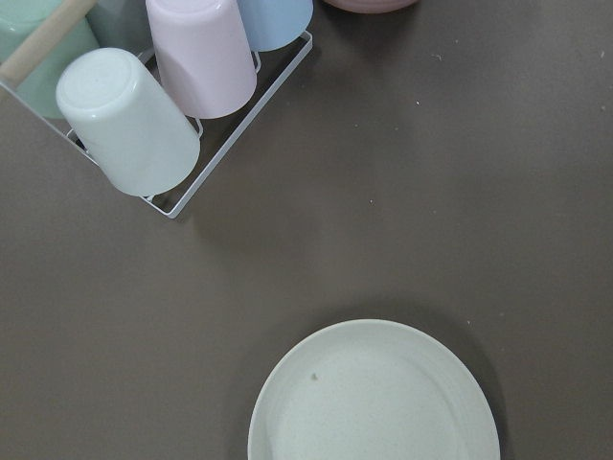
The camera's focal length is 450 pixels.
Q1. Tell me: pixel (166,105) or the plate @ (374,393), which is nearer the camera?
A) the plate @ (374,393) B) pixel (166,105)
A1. B)

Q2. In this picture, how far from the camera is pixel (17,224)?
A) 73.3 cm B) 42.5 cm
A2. B)

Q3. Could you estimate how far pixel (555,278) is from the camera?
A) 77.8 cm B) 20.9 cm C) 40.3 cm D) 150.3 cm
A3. C)

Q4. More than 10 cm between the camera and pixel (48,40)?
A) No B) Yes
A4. B)

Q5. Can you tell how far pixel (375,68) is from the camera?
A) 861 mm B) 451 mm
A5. B)

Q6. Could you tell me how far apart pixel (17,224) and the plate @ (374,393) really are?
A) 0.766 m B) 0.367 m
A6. B)

